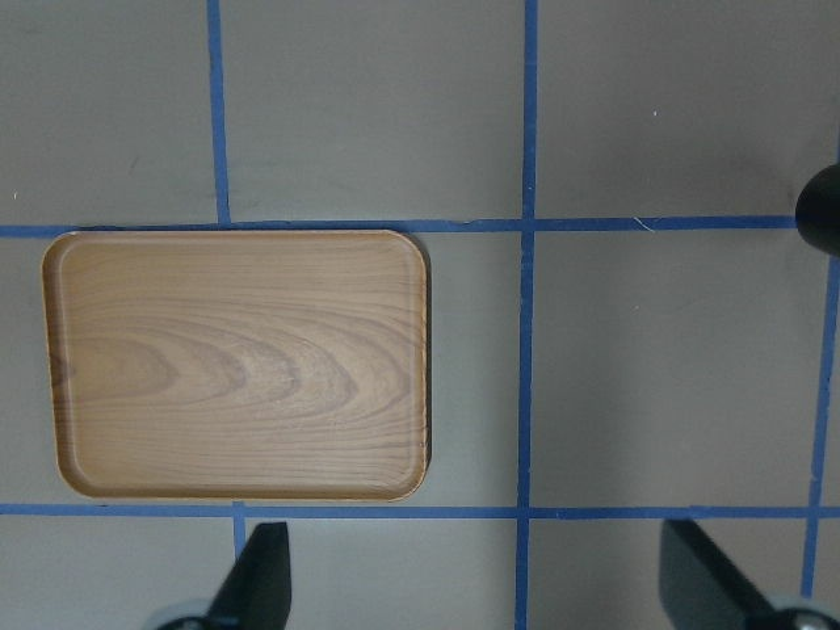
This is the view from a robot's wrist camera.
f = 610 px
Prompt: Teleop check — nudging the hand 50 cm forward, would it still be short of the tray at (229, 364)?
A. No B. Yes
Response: A

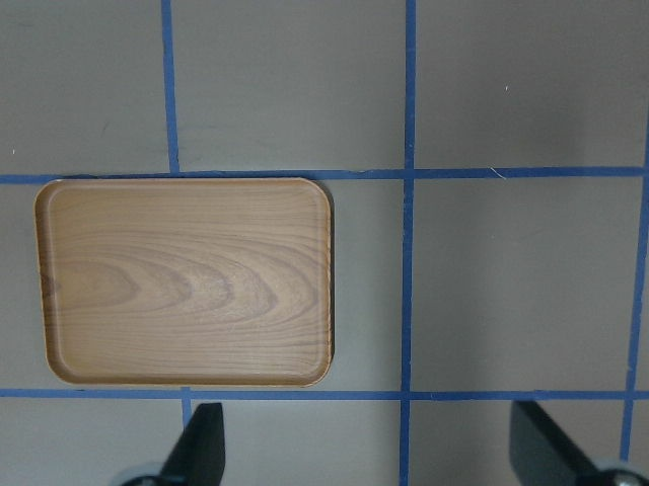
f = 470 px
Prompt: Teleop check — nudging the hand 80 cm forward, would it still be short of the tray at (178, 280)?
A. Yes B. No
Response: B

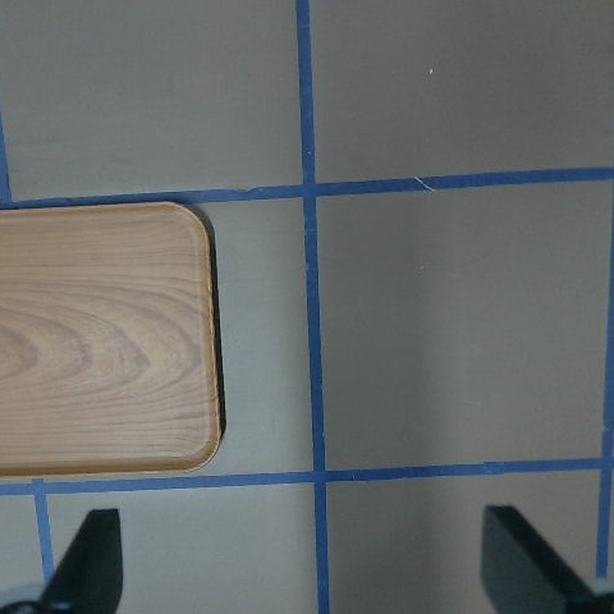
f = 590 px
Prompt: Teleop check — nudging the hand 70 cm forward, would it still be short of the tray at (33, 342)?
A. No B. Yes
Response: A

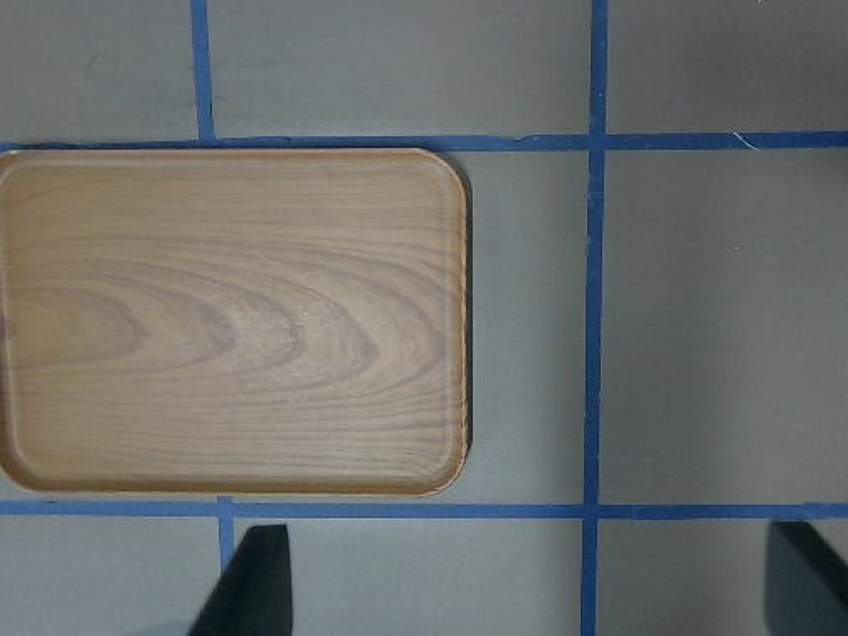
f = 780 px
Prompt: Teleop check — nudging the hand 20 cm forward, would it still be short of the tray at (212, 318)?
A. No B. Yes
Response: B

